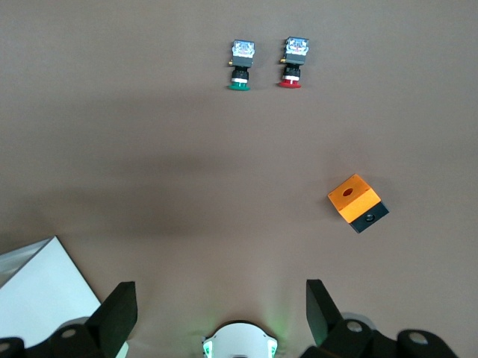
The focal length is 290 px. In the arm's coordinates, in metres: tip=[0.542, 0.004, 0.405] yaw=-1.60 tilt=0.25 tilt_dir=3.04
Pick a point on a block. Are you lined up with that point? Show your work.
Block: at (354, 198)
Spot straight below the gripper: (236, 133)
Offset right in the picture ≈ 0.214 m
Offset up in the picture ≈ -0.107 m
Picture right, in the arm's axes = (cos(yaw), sin(yaw)) = (cos(-1.60), sin(-1.60)) = (-0.029, -1.000)
Picture up, in the arm's axes = (-sin(yaw), cos(yaw)) = (1.000, -0.029)
Move = offset right × picture right + offset up × picture up = 0.214 × (-0.029, -1.000) + (-0.107) × (1.000, -0.029) = (-0.113, -0.211) m
New position = tip + move = (0.542, 0.004) + (-0.113, -0.211) = (0.429, -0.207) m
Distance to move = √((-0.113)² + (-0.211)²) = 0.239 m
Lined up (within 0.02 m)? 0.239 ≥ 0.02, so no
